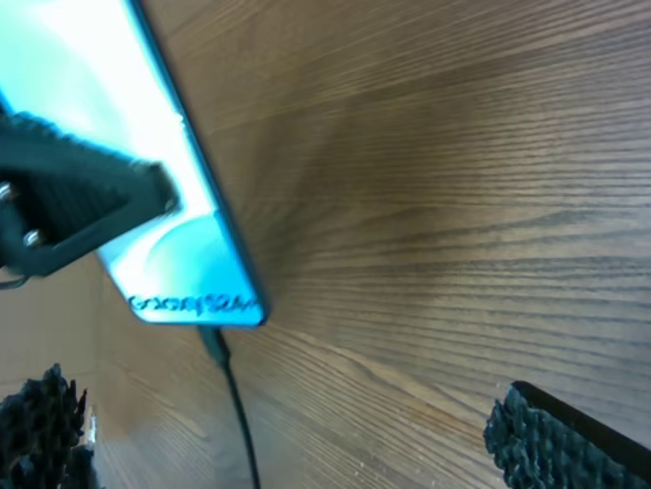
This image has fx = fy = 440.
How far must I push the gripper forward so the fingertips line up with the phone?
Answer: Around 8.1cm to go.
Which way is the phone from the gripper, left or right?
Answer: It's left for the phone.
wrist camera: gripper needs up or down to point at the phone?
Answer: Go up to aim at the phone.
